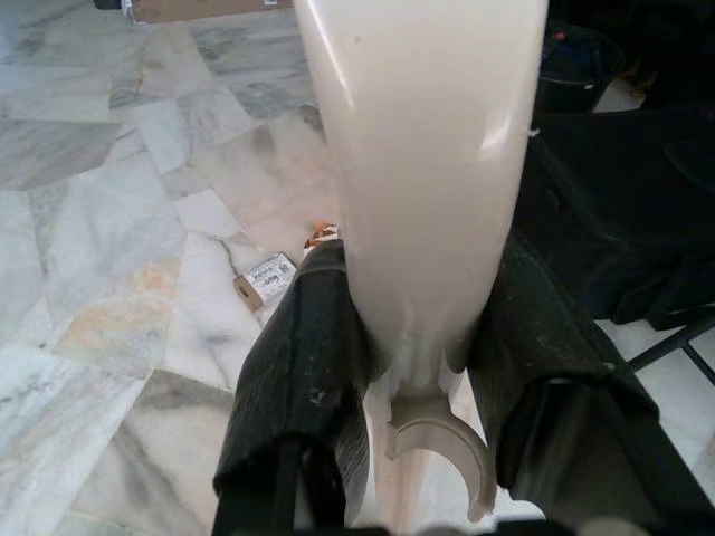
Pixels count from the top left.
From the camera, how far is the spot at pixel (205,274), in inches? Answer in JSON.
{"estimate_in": 39.0}
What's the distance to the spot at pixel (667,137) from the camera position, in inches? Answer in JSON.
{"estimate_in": 35.9}
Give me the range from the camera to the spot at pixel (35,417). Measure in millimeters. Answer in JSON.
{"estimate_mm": 802}
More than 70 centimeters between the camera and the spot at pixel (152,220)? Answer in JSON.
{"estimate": true}
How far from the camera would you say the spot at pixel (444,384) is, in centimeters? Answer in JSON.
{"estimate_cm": 7.7}
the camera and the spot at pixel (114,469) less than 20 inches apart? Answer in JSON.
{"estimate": false}
